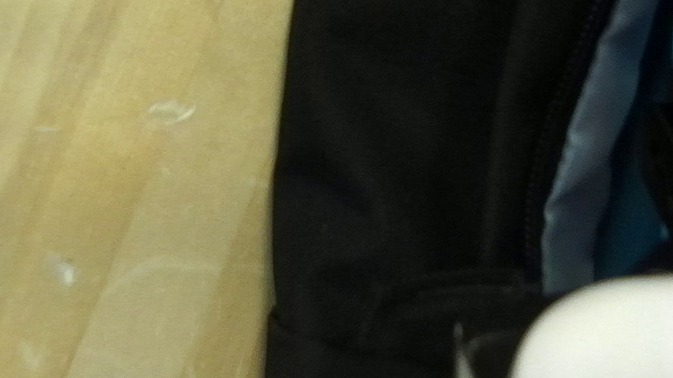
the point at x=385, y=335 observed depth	20.1 centimetres
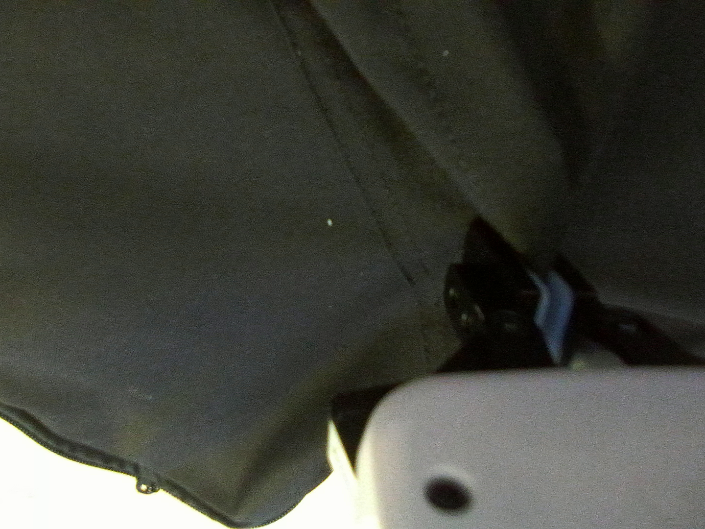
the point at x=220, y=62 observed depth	17.1 centimetres
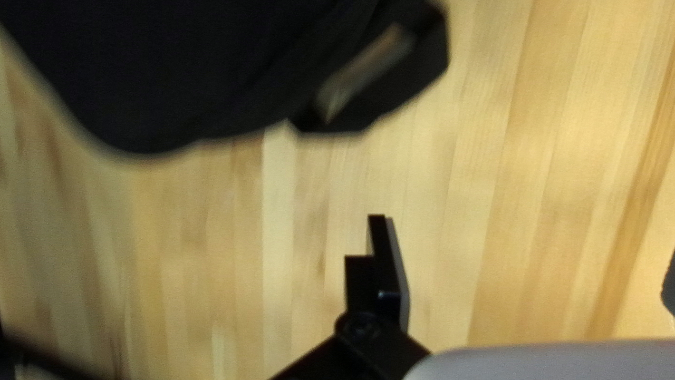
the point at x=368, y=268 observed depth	13.0 centimetres
